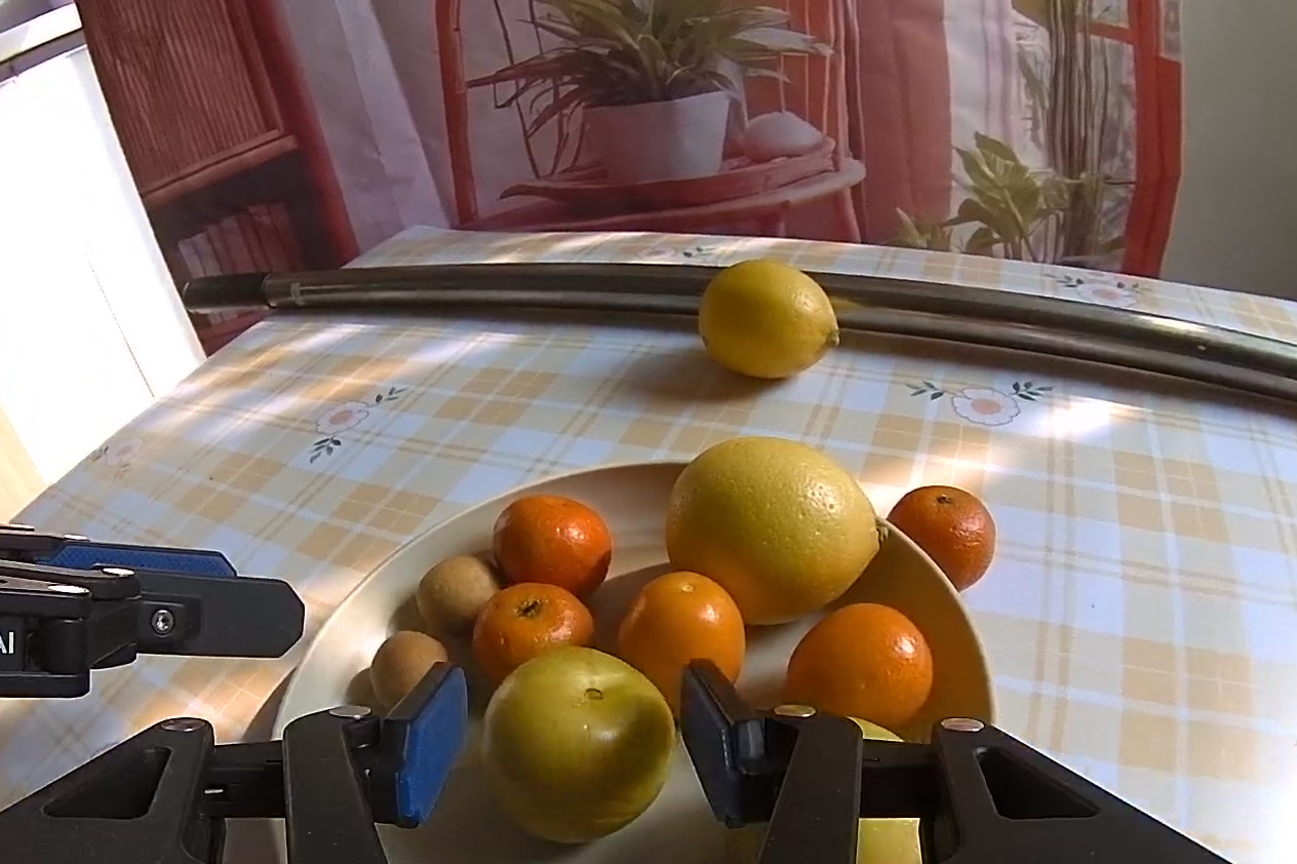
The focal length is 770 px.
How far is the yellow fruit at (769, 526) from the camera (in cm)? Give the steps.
Physical span ≈ 5.8 cm
Edges: (691, 464), (848, 588)
Span in the image = √((848 - 691)² + (588 - 464)²) = 200 px
Depth = focal length × physical span / span in the image = 770 × 5.8 / 200 = 22.3 cm
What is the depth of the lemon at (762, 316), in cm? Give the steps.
Physical span ≈ 5.6 cm
Edges: (737, 264), (792, 375)
Span in the image = √((792 - 737)² + (375 - 264)²) = 124 px
Depth = focal length × physical span / span in the image = 770 × 5.6 / 124 = 34.8 cm
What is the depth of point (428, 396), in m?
0.402
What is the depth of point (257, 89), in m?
0.608
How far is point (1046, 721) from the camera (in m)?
0.183
